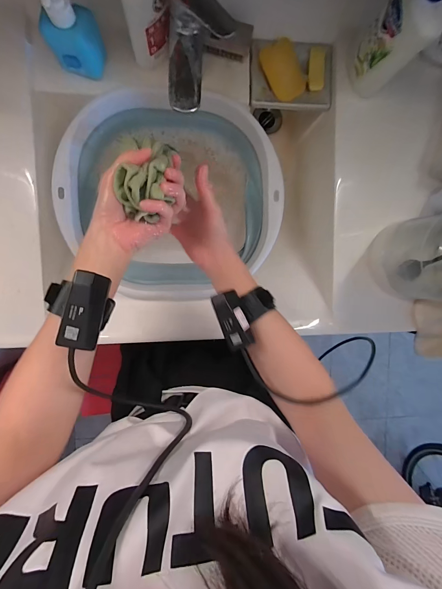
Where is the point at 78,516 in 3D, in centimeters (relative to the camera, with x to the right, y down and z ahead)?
(-8.2, 12.8, 17.1)

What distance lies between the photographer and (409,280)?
0.507 m

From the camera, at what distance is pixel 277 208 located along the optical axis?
0.488 metres

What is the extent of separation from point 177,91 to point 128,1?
0.105m

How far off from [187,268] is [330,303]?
0.256 meters

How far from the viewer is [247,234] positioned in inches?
20.94

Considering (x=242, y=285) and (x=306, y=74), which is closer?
(x=242, y=285)

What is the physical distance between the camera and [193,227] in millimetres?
409

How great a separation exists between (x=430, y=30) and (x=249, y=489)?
20.68 inches

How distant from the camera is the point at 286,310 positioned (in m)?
0.565

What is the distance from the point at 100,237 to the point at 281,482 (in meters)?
0.270

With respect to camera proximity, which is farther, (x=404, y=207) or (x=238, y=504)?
(x=404, y=207)

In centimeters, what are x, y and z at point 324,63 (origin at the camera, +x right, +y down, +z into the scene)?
(17.0, -38.1, 48.6)

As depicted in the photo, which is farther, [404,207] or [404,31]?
[404,207]

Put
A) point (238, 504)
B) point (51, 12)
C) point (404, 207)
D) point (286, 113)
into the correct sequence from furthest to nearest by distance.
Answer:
point (286, 113) > point (404, 207) > point (51, 12) > point (238, 504)

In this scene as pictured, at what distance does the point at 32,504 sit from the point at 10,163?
49.5 cm

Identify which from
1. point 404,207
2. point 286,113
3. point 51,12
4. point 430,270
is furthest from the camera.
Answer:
point 286,113

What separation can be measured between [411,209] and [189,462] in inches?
21.31

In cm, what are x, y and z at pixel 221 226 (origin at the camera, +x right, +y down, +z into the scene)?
(0.0, -8.8, 38.4)

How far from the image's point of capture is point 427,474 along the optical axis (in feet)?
5.140

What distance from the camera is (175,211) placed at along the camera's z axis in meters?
0.334

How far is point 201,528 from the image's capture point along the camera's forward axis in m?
0.181

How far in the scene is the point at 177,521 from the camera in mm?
178
